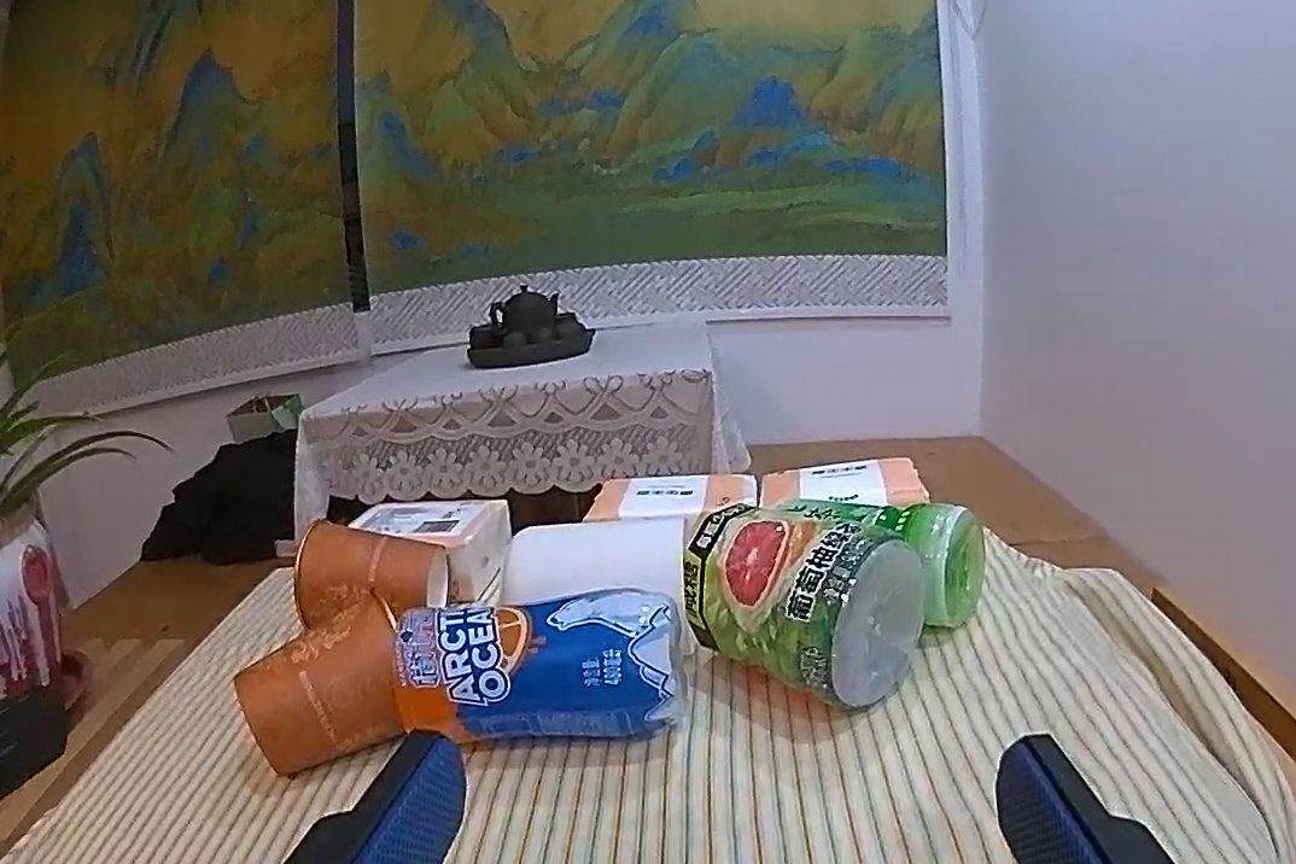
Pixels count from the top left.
is the green can located at (815,600) thinner than 10 centimetres across
=> yep
What would the green can located at (815,600) measure tip to tip?
=> 11.9 centimetres
What's the distance from my viewpoint to the green can located at (815,600)?
=> 31.3 centimetres
What's the distance between the green can located at (815,600) and the orange paper cup located at (345,566)?
=> 27.7 centimetres
